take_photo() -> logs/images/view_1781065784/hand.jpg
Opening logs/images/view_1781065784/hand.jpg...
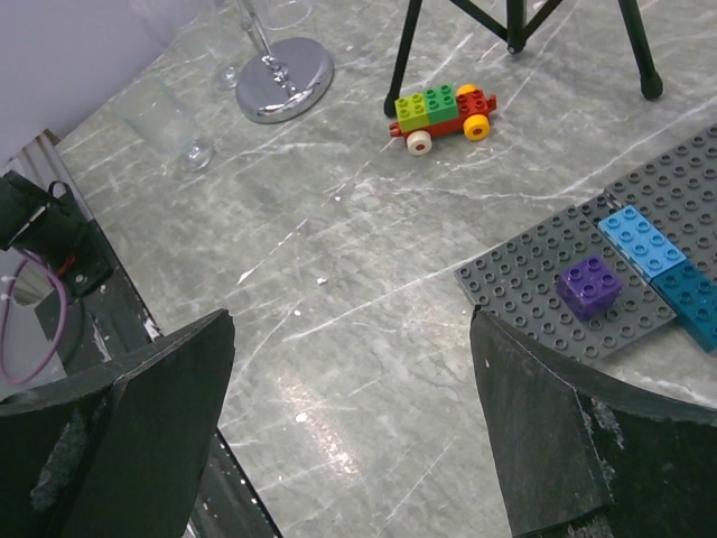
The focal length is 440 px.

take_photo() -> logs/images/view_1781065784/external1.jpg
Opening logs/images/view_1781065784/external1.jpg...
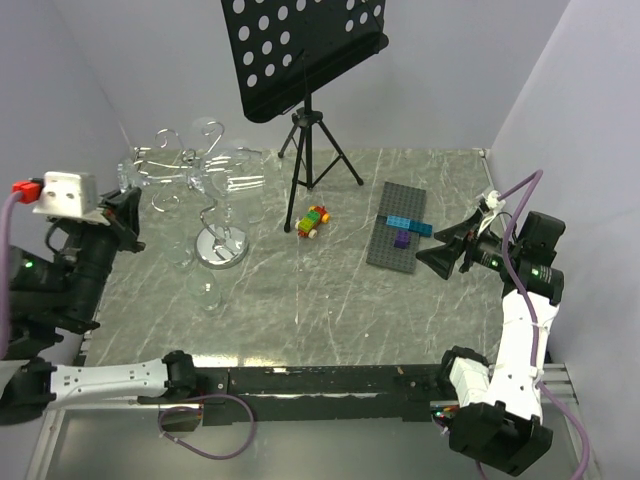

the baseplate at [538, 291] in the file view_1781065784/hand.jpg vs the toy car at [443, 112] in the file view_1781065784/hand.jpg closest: the baseplate
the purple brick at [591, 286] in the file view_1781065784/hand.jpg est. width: 42 mm
